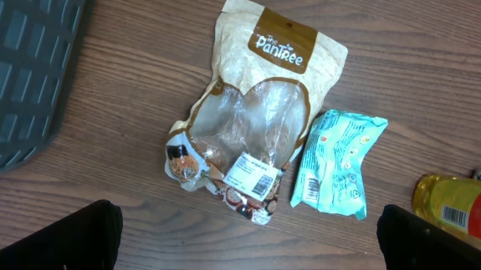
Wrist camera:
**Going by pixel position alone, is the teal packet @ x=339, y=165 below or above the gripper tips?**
Above

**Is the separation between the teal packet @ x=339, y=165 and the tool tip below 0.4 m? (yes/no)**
Yes

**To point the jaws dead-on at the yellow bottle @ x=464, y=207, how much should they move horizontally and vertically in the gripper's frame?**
0.217 m right, then 0.124 m down

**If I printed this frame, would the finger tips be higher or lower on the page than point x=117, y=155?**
Lower

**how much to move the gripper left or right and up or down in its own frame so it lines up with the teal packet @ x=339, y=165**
0.101 m right, then 0.104 m down

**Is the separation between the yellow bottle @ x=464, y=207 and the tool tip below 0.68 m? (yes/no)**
Yes

